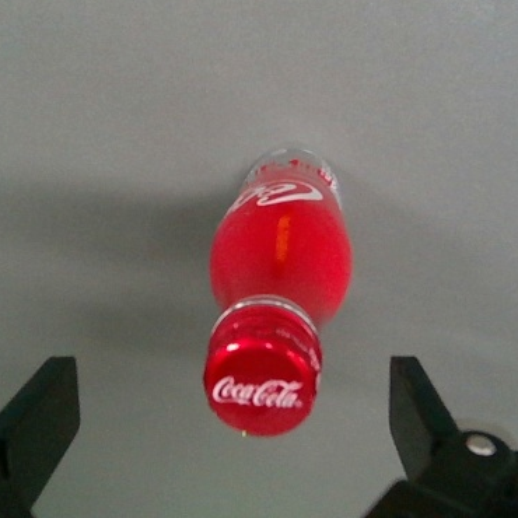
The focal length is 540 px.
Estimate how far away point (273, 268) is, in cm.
15.3
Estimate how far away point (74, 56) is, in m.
0.292
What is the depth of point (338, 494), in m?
0.343
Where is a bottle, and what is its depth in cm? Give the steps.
Location: (280, 248)
Edge pixels: (211, 288), (343, 295)
Size in pixels = sqrt((343 - 211)^2 + (295 - 288)^2) = 132 px
True size: about 4.0 cm
Distance from the camera = focal length * true size / size in pixels = 540 * 4.0 / 132 = 16.4 cm
